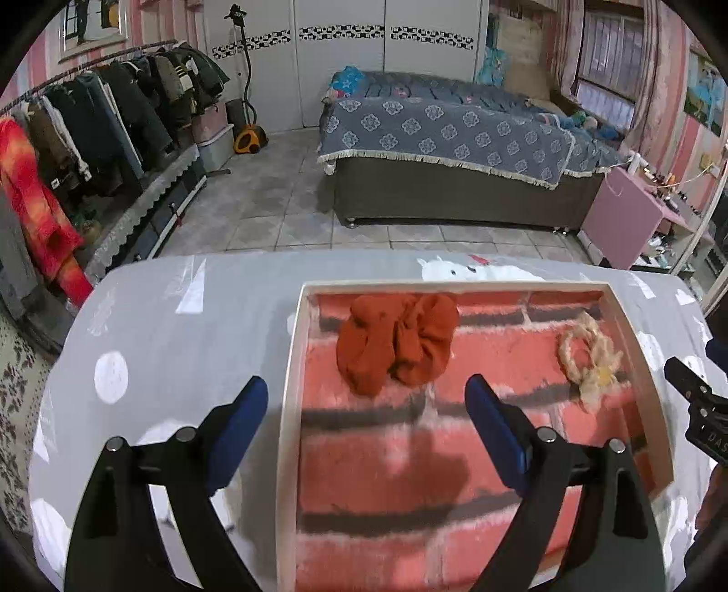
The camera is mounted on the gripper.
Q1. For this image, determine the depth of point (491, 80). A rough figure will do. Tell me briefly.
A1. Roughly 7 feet from the viewpoint.

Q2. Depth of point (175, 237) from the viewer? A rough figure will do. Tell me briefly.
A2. Depth: 5 feet.

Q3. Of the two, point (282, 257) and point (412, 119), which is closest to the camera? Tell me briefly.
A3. Point (282, 257) is closest.

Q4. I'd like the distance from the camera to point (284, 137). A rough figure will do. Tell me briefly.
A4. Looks like 9 feet.

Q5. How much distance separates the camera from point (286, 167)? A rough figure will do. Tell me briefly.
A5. Looks like 7 feet.

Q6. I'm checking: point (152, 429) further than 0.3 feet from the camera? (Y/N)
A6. Y

